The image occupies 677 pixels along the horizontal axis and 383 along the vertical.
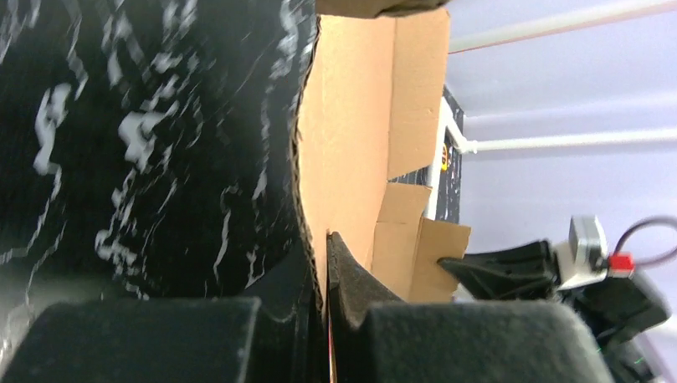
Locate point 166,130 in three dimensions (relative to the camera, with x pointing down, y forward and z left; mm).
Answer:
(-46, 271, 131)

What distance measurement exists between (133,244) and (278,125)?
0.184 metres

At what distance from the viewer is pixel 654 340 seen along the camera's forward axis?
2.416ft

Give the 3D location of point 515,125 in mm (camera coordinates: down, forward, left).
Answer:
(-173, 962, -464)

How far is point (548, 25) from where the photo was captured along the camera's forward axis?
501 millimetres

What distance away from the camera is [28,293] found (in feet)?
0.651

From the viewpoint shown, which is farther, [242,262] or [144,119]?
[242,262]

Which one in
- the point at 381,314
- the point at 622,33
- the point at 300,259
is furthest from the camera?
the point at 622,33

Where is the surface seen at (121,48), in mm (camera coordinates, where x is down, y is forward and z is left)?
(-98, 243, 150)

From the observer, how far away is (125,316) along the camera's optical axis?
32mm

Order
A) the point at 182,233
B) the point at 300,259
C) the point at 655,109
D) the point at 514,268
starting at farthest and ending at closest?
the point at 655,109 > the point at 514,268 > the point at 182,233 > the point at 300,259

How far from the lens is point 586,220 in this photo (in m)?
0.406

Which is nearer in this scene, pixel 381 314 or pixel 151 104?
pixel 381 314

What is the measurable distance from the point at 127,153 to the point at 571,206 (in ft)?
3.040

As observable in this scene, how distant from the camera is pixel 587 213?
2.746 feet

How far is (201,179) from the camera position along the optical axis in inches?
11.67

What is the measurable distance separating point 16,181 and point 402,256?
0.378 metres

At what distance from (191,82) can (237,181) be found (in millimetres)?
92

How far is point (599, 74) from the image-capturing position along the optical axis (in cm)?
78.3

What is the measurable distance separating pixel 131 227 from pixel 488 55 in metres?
0.735

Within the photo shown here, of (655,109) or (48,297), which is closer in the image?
(48,297)

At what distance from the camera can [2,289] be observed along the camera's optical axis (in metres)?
0.189

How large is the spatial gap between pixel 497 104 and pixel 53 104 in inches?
37.65
